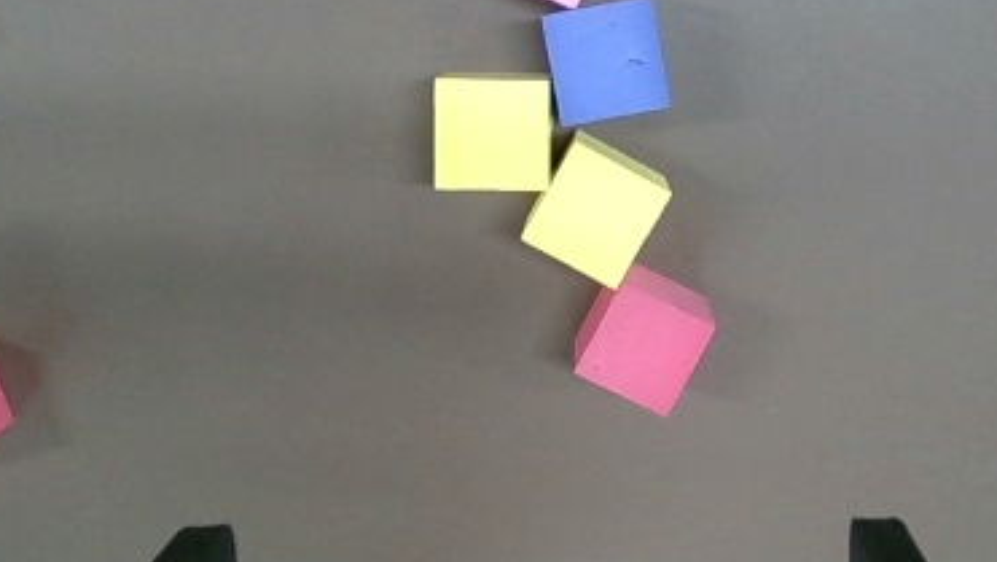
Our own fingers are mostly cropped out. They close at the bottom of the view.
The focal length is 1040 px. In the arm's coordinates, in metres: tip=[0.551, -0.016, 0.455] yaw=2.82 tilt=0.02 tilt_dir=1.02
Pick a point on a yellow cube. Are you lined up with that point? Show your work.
Yellow cube: at (603, 200)
Spot straight below the gripper: (590, 174)
Offset right in the picture: about 0.007 m
Offset up in the picture: about -0.014 m
Picture right, in the arm's axes = (cos(yaw), sin(yaw)) = (cos(2.82), sin(2.82)) = (-0.949, 0.316)
Picture up, in the arm's axes = (-sin(yaw), cos(yaw)) = (-0.316, -0.949)
Move = offset right * picture right + offset up * picture up = 0.007 * (-0.949, 0.316) + (-0.014) * (-0.316, -0.949) = (-0.002, 0.015) m
Goal = tip + move = (0.551, -0.016) + (-0.002, 0.015) = (0.549, -0.001) m
Distance to move = sqrt((-0.002)^2 + 0.015^2) = 0.015 m
Lined up (within 0.02 m)? 0.015 < 0.02, so yes
